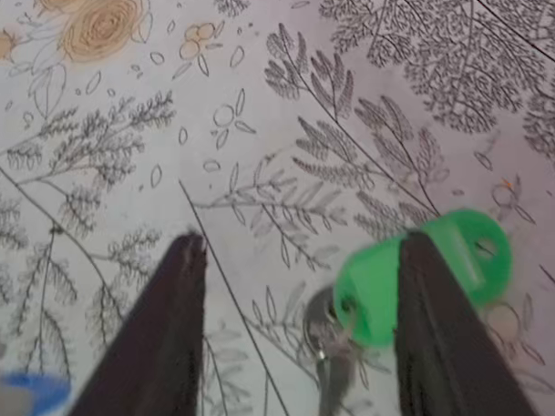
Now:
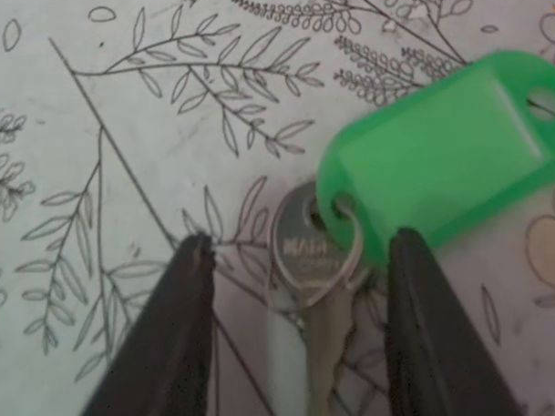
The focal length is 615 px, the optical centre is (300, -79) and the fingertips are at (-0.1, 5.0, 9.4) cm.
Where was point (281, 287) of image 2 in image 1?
[308, 356]
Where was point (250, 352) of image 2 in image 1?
[287, 397]
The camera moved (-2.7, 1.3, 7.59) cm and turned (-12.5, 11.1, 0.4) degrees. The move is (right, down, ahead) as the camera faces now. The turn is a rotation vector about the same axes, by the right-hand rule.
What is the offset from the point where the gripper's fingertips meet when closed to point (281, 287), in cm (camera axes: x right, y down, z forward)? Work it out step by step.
Match in image 1: (308, 356)
Lens distortion: small, but non-square pixels can throw off triangulation
Estimated depth: about 10.1 cm
Right of the camera: about -0.3 cm
Down from the camera: about 5.7 cm
Offset = (right, down, depth) - fingertips = (-0.3, 5.7, 10.1) - (-0.1, 5.0, 9.4) = (-0.2, 0.7, 0.7) cm
If I closed now, would that point be between the fingertips? yes
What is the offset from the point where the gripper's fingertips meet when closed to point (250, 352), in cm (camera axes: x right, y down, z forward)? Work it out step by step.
Match in image 1: (287, 397)
Lens distortion: small, but non-square pixels can throw off triangulation
Estimated depth: about 9.7 cm
Right of the camera: about -0.8 cm
Down from the camera: about 6.4 cm
Offset = (right, down, depth) - fingertips = (-0.8, 6.4, 9.7) - (-0.1, 5.0, 9.4) = (-0.7, 1.4, 0.3) cm
If I closed now, would that point be between the fingertips? maybe
